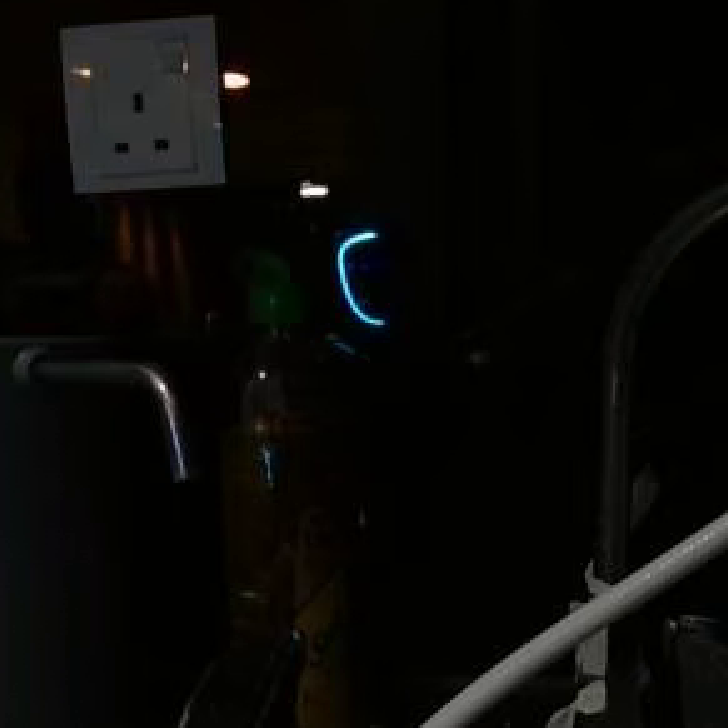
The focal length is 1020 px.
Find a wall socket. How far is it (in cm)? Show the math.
Pixel: (141, 78)
Edges: (137, 23), (149, 187)
Size in pixels = sqrt((149 - 137)^2 + (187 - 23)^2) = 164 px
True size ≈ 8.0 cm
Depth = focal length * true size / size in pixels = 1020 * 8.0 / 164 = 49.8 cm
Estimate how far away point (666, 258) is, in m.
0.43
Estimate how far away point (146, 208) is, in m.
0.53
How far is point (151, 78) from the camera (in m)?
0.52
